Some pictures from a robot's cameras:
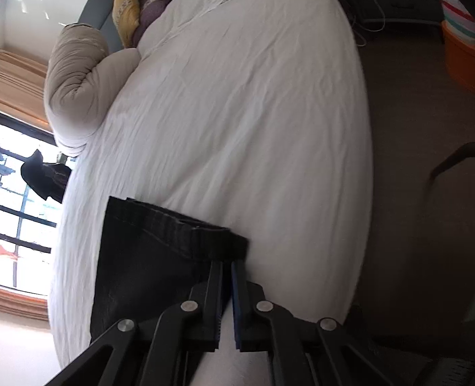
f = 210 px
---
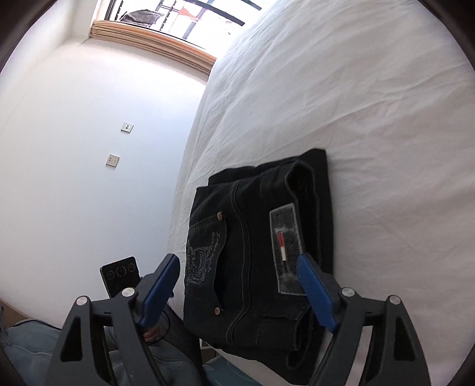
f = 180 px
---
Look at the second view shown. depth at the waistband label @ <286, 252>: 16 cm
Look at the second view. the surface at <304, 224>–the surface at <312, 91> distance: 18 cm
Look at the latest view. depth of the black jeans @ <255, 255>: 19 cm
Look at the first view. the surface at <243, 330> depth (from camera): 6 cm
